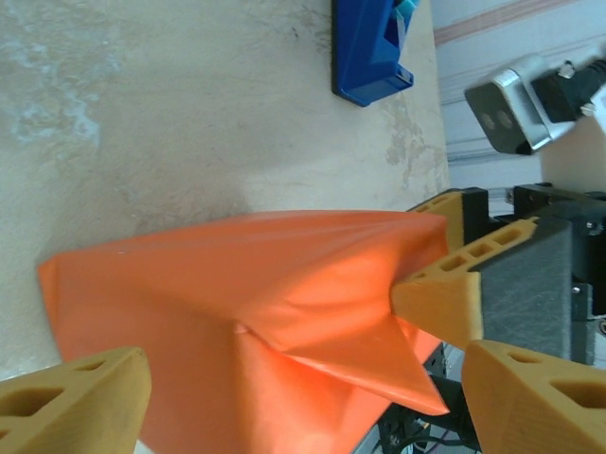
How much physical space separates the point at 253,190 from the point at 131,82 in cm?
11.6

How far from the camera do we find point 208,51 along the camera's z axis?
0.881 feet

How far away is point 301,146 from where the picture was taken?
346 millimetres

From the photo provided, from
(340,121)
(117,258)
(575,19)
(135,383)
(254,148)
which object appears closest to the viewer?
(135,383)

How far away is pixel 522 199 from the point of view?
7.47 inches

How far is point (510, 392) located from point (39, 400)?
9.4 cm

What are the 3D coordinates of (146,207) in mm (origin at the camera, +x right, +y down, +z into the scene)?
(-97, -11, 232)

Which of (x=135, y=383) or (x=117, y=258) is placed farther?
(x=117, y=258)

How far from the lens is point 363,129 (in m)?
0.43

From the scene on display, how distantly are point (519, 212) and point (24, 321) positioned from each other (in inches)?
10.24

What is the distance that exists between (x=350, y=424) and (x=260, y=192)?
21.2cm

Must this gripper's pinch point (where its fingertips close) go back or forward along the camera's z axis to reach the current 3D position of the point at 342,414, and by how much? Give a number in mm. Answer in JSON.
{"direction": "forward", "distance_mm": 26}

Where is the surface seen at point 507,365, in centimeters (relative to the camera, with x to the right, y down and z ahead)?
(4.3, 2.9, 7.5)

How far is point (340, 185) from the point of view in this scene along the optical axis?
39.3cm

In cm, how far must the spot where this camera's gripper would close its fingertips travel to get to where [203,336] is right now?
3.4

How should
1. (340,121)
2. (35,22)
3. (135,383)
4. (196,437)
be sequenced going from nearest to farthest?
1. (135,383)
2. (196,437)
3. (35,22)
4. (340,121)

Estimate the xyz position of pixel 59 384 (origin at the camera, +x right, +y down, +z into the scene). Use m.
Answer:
(-0.047, 0.031, 0.072)

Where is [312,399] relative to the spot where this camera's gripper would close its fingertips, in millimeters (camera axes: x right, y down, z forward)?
(3, 19, 18)

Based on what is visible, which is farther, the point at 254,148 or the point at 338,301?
the point at 254,148

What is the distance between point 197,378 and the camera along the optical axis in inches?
4.52

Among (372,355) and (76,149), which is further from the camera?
(76,149)

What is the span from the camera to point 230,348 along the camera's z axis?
103 mm

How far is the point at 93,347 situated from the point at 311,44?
0.32 metres

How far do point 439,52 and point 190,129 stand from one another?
1.912ft

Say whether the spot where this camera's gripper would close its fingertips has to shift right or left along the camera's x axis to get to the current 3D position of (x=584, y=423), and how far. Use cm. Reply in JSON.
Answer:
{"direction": "right", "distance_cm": 4.3}

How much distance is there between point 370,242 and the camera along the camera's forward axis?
5.71 inches

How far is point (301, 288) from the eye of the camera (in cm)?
11.7
